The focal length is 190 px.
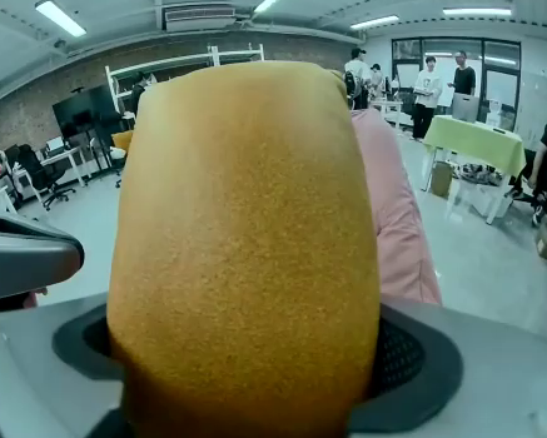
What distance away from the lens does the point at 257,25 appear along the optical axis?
108.65 inches

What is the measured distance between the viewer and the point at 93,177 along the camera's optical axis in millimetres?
2766

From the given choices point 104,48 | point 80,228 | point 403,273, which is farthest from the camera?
point 104,48

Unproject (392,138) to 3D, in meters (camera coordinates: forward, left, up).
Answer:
(0.399, -0.292, 0.186)

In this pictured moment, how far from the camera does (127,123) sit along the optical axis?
2.445 m

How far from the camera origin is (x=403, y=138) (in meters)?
3.132

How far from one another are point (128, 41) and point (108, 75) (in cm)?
95.7

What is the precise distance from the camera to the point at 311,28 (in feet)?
10.322

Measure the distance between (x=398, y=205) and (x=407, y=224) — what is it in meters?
0.043

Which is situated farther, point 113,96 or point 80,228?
point 113,96

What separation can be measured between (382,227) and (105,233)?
2149mm

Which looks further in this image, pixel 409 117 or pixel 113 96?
pixel 409 117

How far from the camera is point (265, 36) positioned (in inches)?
120.35

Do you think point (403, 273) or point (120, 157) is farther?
point (120, 157)

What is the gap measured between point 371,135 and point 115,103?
3854 millimetres

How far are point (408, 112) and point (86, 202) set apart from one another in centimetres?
600.1

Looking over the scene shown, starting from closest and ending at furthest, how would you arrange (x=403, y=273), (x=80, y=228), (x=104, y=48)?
(x=403, y=273) < (x=80, y=228) < (x=104, y=48)

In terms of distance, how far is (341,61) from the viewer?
391.4 centimetres

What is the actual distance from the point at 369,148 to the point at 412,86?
5.217m

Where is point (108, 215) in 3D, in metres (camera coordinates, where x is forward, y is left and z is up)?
(1.690, 1.876, -0.008)

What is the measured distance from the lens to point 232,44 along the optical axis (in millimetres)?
2880

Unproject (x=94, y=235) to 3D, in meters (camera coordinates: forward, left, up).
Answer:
(1.415, 1.776, -0.220)

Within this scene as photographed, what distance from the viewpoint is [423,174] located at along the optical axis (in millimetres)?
1981
